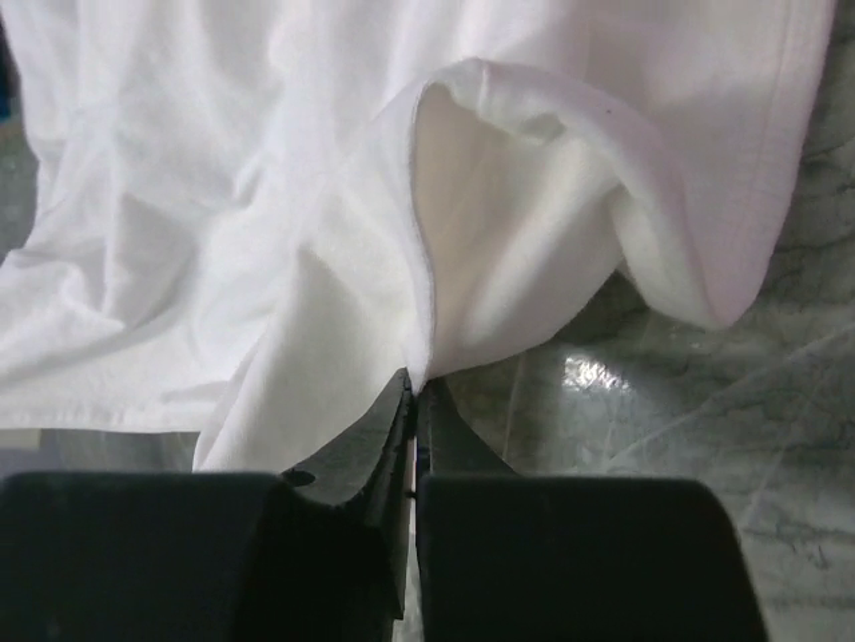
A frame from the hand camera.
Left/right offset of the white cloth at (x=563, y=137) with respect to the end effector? 3.3 cm right.
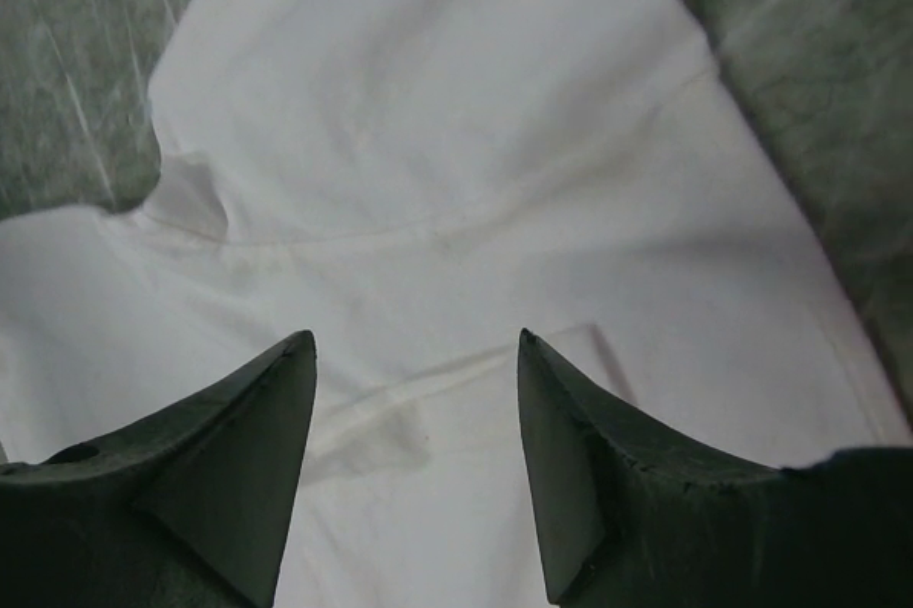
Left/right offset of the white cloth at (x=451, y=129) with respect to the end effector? 1.0 cm right.
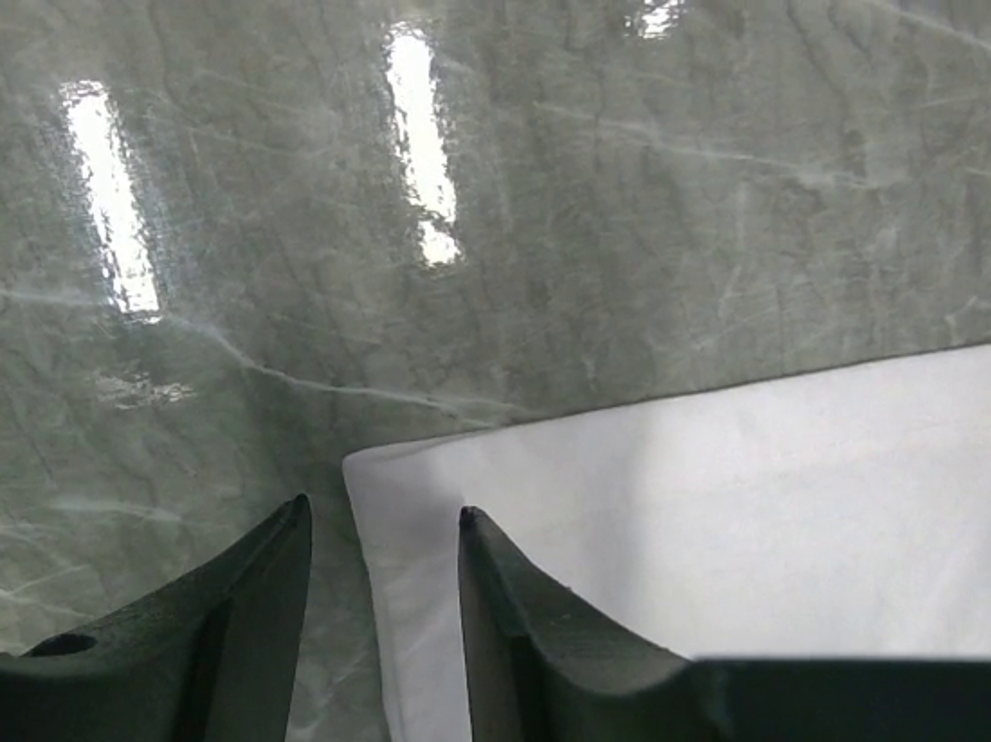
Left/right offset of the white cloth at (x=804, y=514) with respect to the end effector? 10.7 cm right.
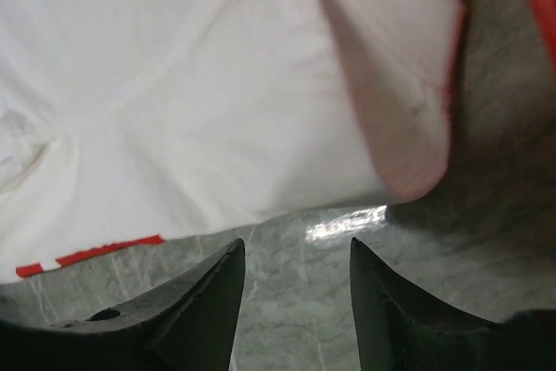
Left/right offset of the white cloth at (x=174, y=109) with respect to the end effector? 6.6 cm left.
